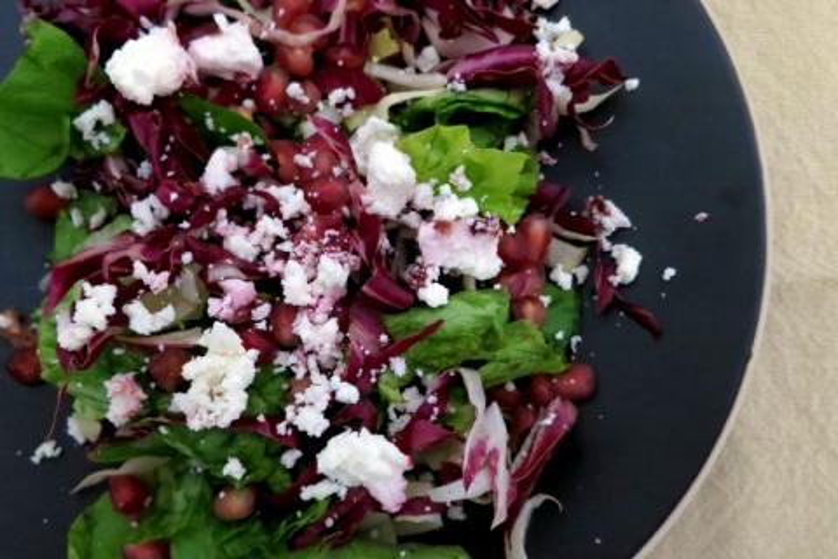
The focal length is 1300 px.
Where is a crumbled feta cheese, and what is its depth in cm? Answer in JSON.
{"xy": [217, 381], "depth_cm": 28.2}
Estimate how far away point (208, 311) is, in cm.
28.8
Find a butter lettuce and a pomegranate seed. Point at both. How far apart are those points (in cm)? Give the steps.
Butter lettuce: pixel (479, 168), depth ≈ 29.1 cm
Pomegranate seed: pixel (273, 91), depth ≈ 30.2 cm
Gap across the image ≈ 5.1 cm
Depth gap = 30.2 - 29.1 = 1.1 cm
Total distance = √(gap across the image² + depth gap²) = √(5.1² + 1.1²) = 5.2 cm
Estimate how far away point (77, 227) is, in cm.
30.5
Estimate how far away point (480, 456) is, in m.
0.288
